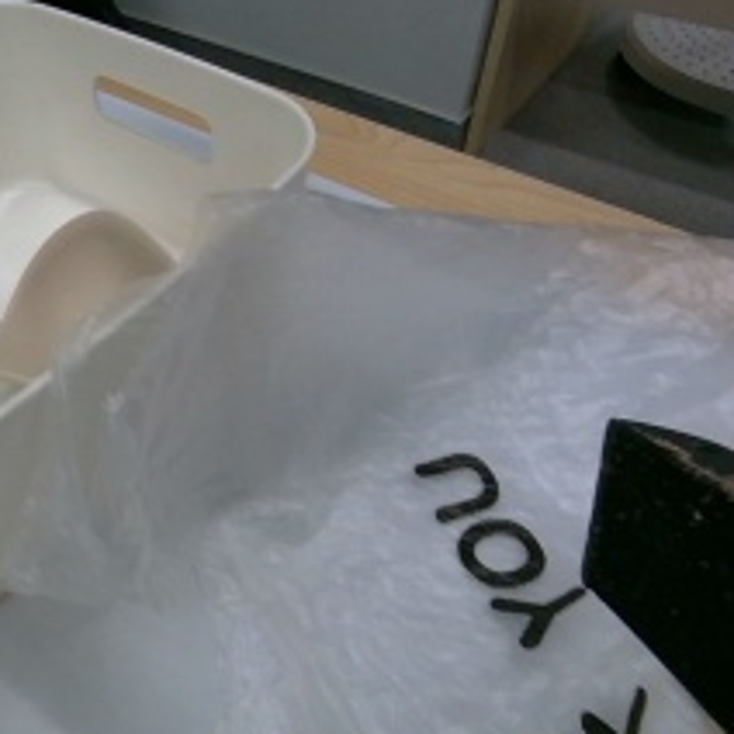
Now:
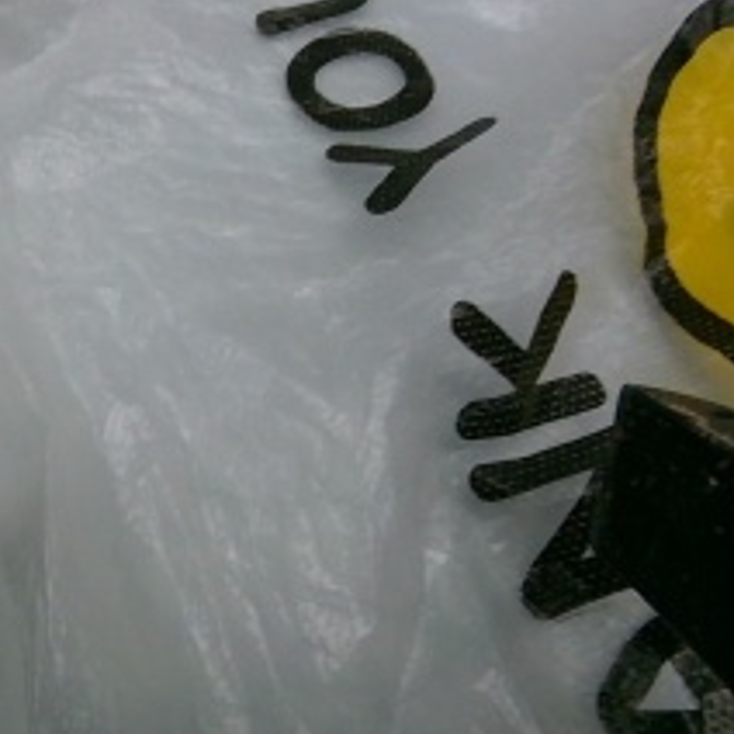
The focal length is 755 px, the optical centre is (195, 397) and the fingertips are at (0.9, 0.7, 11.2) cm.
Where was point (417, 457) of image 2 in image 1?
out of view
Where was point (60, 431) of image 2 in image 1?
out of view
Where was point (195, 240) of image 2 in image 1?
[427, 662]
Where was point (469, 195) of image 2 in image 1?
[579, 637]
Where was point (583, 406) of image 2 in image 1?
out of view
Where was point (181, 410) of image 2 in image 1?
out of view
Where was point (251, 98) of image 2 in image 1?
[440, 565]
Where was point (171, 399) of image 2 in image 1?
out of view
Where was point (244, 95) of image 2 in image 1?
[435, 562]
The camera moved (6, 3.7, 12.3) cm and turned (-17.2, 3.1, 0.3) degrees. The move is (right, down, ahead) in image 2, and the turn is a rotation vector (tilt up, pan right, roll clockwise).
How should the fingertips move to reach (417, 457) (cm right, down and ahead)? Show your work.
Same point in image 1: out of view, so can't triangulate
Estimated depth ≈ 11.6 cm
Right of the camera = (x − centre x) × depth / focal length = (417 − 195) × 11.6 / 755 = 3.4 cm
Down from the camera = (y − centre y) × depth / focal length = (457 − 397) × 11.6 / 755 = 0.9 cm
From the fingertips = (right, down, depth) − fingertips = (3.4, 0.9, 11.6) − (0.9, 0.7, 11.2) = (2.5, 0.2, 0.4) cm
Would the fingertips close on that exact spot? maybe
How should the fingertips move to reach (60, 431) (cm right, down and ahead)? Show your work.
Same point in image 1: out of view, so can't triangulate
Estimated depth ≈ 11.8 cm
Right of the camera = (x − centre x) × depth / focal length = (60 − 195) × 11.8 / 755 = -2.1 cm
Down from the camera = (y − centre y) × depth / focal length = (431 − 397) × 11.8 / 755 = 0.5 cm
From the fingertips = (right, down, depth) − fingertips = (-2.1, 0.5, 11.8) − (0.9, 0.7, 11.2) = (-3.0, -0.2, 0.6) cm
Would the fingertips close on that exact spot? maybe
